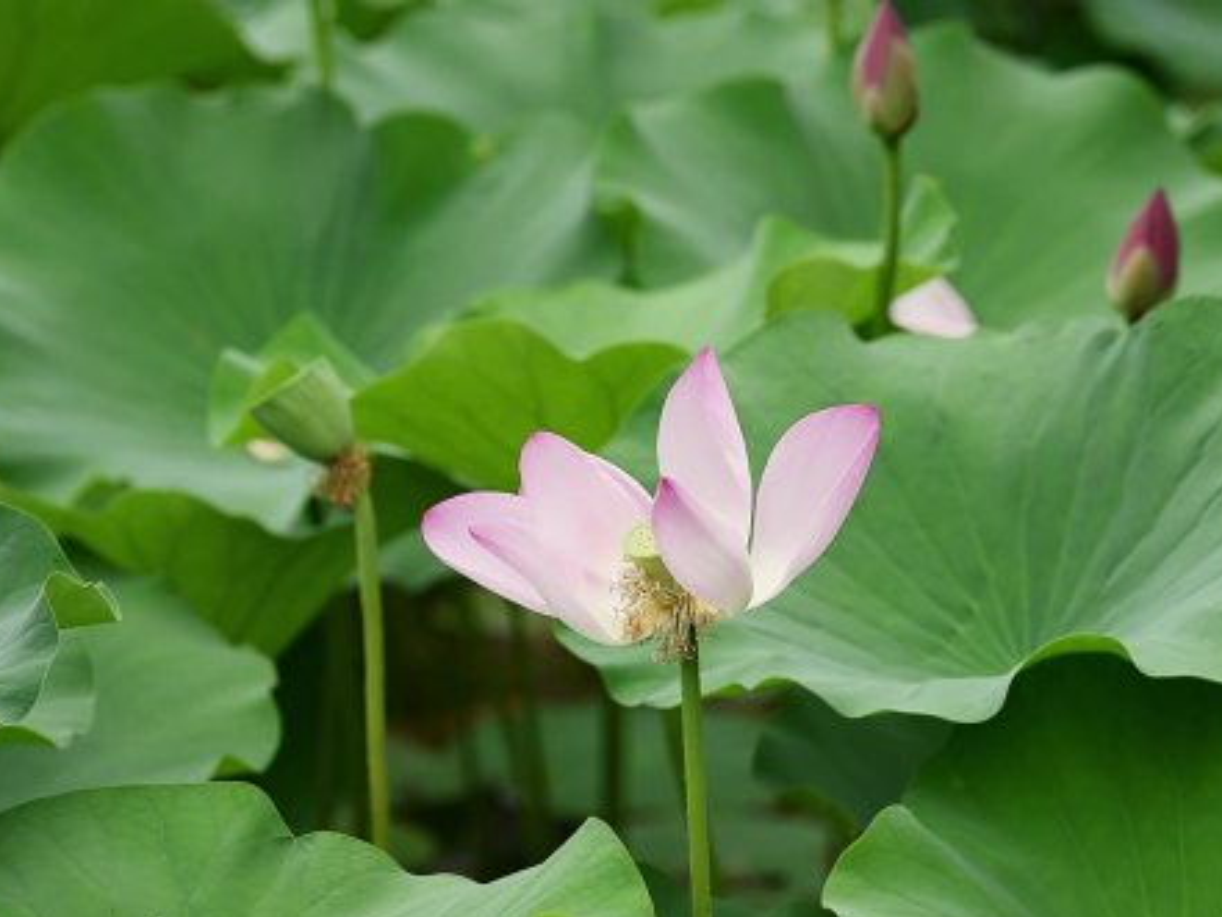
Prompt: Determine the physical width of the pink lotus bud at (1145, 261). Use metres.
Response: 0.036

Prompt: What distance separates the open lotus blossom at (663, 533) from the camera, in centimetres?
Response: 180.5

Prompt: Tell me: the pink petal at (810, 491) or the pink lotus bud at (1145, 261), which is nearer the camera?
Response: pink petal

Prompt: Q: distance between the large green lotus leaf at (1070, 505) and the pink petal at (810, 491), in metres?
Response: 0.424

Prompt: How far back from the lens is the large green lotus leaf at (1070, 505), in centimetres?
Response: 223.4

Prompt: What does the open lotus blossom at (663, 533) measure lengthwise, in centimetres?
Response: 19.2

